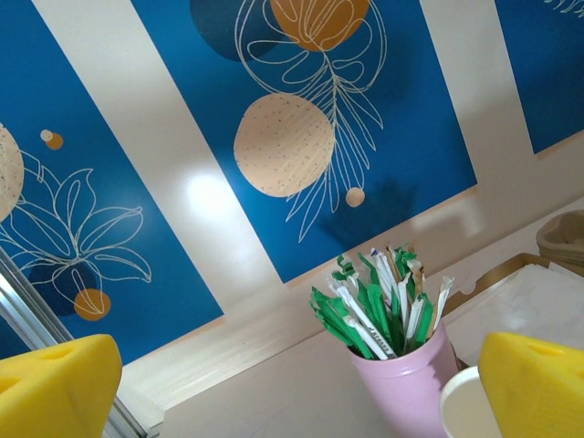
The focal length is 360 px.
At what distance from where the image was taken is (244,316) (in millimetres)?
676

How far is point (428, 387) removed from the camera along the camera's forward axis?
359 mm

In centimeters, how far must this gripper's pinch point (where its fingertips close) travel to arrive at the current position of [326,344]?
60.6

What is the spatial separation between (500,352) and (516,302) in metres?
0.507

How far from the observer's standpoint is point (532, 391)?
7.4 centimetres

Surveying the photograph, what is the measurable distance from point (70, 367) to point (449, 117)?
68.9 centimetres

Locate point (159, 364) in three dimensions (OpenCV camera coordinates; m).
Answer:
(-0.252, 0.276, 0.674)

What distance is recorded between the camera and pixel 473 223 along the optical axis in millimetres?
701

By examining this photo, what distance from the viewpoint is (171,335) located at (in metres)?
0.664

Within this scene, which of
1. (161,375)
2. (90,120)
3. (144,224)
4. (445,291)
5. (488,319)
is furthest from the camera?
(161,375)

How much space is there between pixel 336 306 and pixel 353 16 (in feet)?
1.545

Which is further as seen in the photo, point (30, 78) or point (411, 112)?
point (411, 112)

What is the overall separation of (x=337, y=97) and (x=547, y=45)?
1.298ft

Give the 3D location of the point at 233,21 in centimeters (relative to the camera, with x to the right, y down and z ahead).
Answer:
(-9.2, -30.6, 55.2)

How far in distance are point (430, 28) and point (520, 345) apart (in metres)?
0.650

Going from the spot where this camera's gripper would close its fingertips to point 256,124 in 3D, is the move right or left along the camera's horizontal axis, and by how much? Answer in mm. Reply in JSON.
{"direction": "left", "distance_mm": 61}

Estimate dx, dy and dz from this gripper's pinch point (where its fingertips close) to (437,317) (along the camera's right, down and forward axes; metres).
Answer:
(0.141, 0.062, 0.257)

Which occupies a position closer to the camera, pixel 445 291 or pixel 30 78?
pixel 445 291

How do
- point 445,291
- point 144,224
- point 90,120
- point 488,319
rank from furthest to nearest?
point 144,224 → point 90,120 → point 488,319 → point 445,291

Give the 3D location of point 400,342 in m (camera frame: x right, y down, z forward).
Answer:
(0.114, 0.131, 0.378)

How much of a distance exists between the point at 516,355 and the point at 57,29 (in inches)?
26.16

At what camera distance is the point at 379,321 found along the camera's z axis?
370mm

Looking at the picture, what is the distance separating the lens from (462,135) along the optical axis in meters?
0.654

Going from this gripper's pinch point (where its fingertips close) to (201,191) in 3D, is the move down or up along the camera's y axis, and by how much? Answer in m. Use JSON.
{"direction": "up", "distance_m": 0.081}

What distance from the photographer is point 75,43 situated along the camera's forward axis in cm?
52.7

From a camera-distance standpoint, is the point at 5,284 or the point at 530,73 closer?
the point at 5,284

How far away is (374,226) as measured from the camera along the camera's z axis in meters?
0.672
